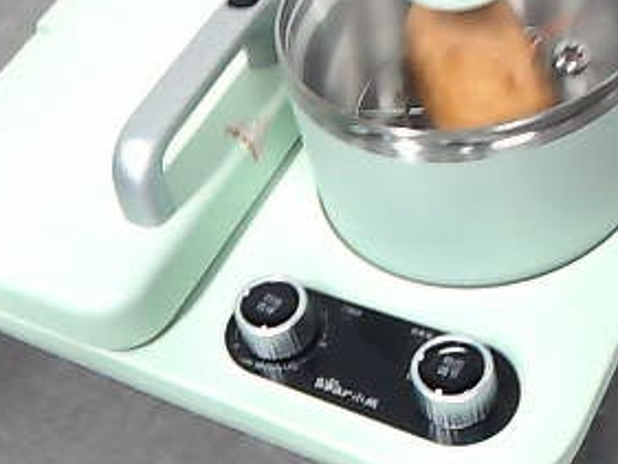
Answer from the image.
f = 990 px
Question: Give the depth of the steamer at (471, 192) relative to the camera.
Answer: The steamer at (471, 192) has a depth from the camera of 386 mm.

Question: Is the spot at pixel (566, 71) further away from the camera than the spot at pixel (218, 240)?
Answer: no

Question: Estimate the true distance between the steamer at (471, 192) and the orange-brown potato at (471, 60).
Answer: The real-world distance between the steamer at (471, 192) and the orange-brown potato at (471, 60) is approximately 56 mm.

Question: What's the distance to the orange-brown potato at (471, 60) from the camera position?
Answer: From the lens, the orange-brown potato at (471, 60) is about 405 mm away.

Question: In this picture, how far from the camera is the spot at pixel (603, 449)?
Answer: Along the camera's viewing axis, the spot at pixel (603, 449) is 431 mm out.

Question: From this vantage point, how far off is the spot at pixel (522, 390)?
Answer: The camera is separated from the spot at pixel (522, 390) by 396 mm.

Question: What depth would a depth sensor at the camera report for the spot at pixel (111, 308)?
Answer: Judging by eye, the spot at pixel (111, 308) is 430 mm from the camera.

